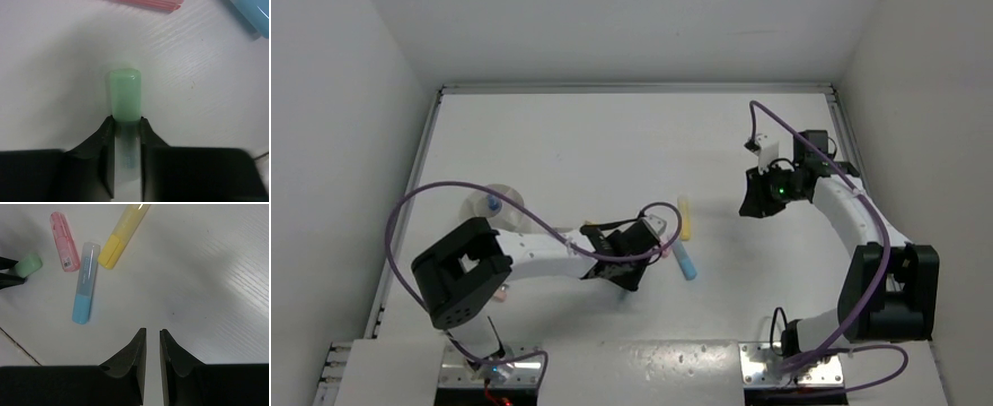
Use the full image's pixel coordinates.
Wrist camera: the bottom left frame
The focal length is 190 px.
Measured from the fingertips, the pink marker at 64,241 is 21 centimetres away.
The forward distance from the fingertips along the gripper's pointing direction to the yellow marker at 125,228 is 14 centimetres.
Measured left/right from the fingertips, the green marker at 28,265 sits 20 centimetres to the left.
